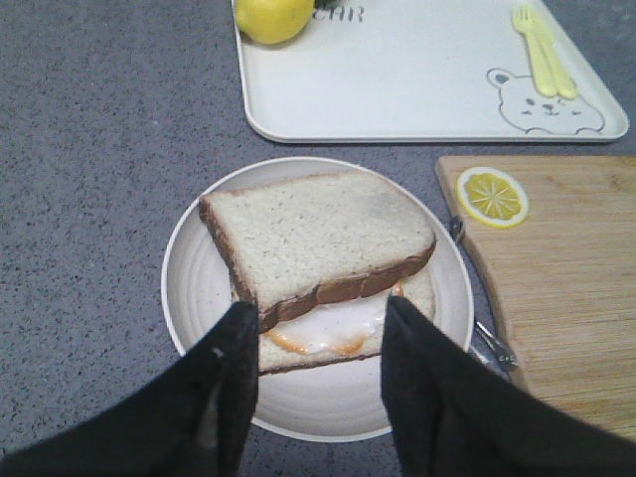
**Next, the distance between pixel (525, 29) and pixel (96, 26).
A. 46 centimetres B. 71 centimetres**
A

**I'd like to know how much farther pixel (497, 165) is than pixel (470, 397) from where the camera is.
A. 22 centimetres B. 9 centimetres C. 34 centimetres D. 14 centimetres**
C

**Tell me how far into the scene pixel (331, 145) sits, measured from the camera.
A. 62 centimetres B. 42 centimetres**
B

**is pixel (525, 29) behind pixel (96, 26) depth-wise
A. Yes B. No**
A

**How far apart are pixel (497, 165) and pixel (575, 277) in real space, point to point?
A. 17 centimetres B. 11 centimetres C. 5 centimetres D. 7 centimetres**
B

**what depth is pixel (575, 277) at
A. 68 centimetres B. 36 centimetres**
B

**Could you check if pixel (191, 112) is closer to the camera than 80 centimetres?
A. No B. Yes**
B

